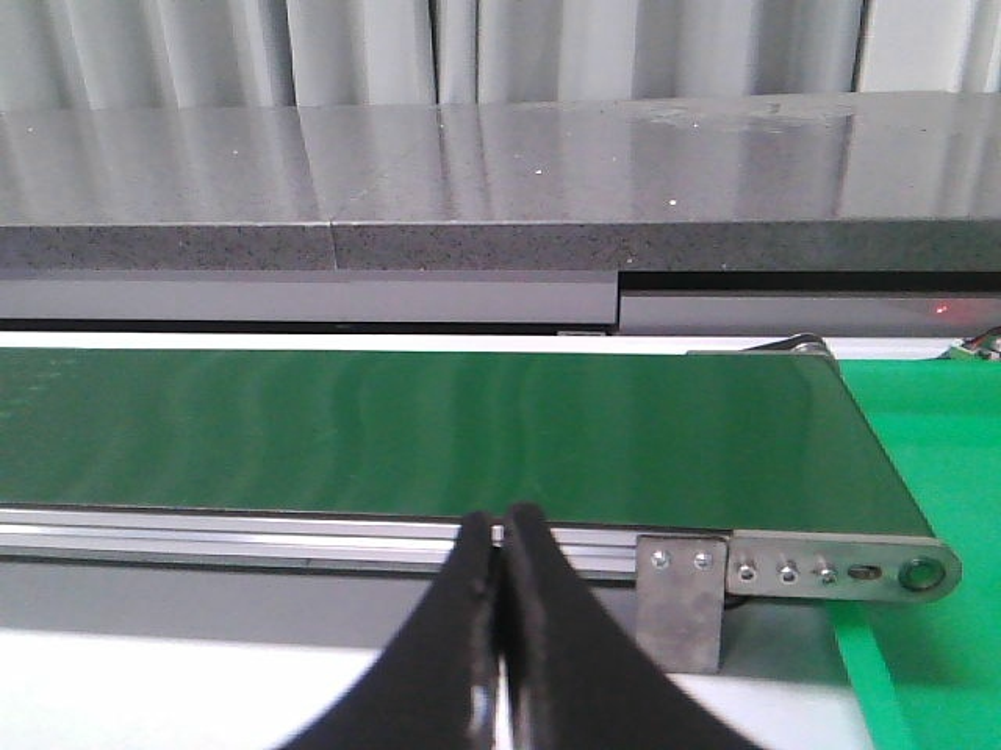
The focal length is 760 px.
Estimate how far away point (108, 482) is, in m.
0.342
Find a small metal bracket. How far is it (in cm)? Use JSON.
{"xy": [679, 569], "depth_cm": 29.3}
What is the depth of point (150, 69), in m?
1.064
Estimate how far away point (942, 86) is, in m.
0.989
